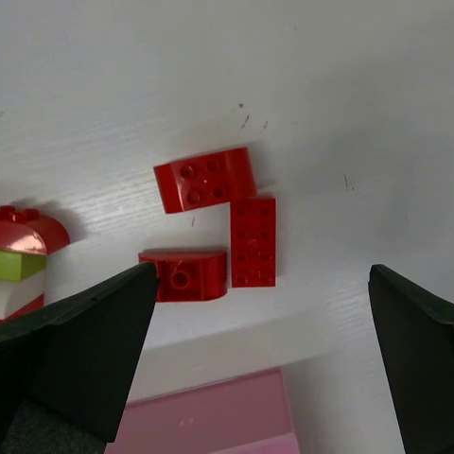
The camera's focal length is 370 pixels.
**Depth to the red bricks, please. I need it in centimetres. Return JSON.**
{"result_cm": 25.6}

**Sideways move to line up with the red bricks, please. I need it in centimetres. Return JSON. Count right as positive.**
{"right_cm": -1.1}

